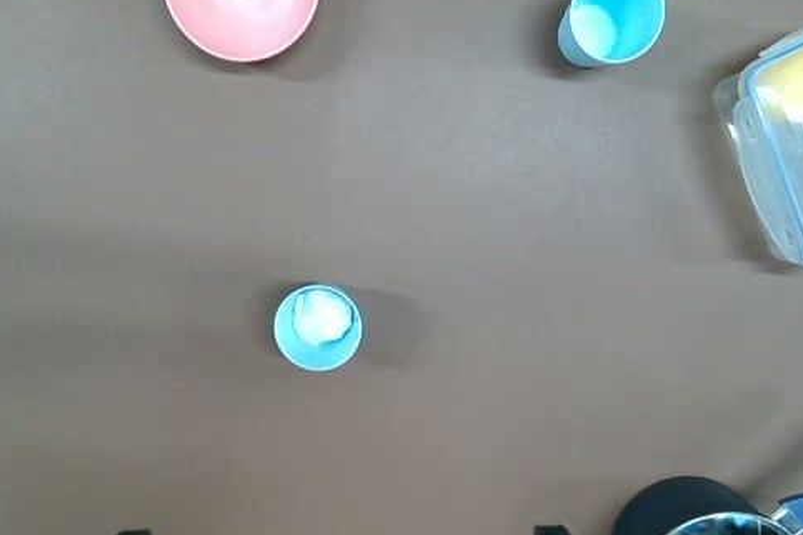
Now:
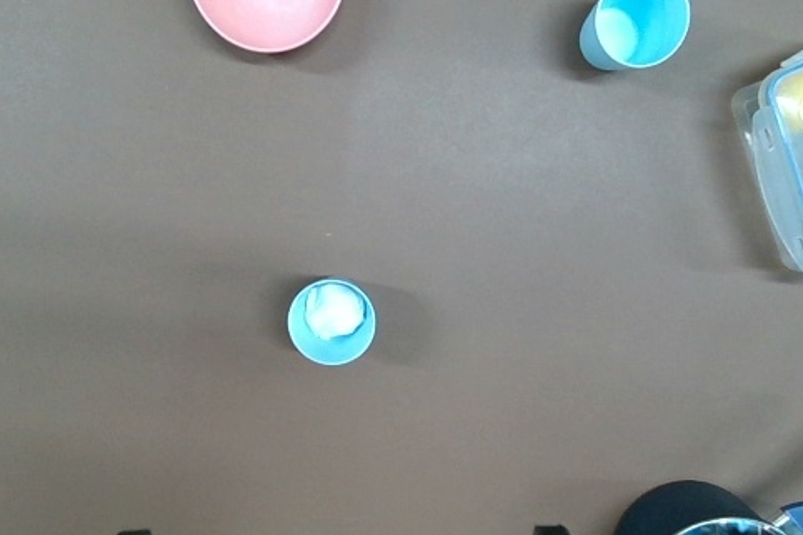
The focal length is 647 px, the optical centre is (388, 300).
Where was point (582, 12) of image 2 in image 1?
[559, 10]
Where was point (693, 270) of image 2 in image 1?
[682, 264]
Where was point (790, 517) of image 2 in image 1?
[788, 510]
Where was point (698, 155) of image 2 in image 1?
[682, 149]
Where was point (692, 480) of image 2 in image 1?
[689, 476]
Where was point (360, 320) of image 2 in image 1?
[348, 325]
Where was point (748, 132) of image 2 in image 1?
[731, 123]
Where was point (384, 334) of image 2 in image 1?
[371, 338]
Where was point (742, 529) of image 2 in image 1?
[739, 523]
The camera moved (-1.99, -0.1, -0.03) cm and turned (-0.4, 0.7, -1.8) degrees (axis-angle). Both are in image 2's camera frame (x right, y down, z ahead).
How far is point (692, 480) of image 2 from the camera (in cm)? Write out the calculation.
In image 1: (689, 476)
Lens distortion: small
Without the rotation = (689, 476) rotated by (0.4, -0.7, 1.8) degrees = (673, 479)
Shift in x = 673 - 692 = -19 px
Pixels from centre = 673 - 388 = 285 px
Depth = (focal length * move right - pixels from centre * move ahead) / shift = (647 * (-1.99) - 285 * (-0.03)) / (-19) = (-1287.53 - (-8.55)) / (-19) = -1278.98 / (-19) = 67.3 cm
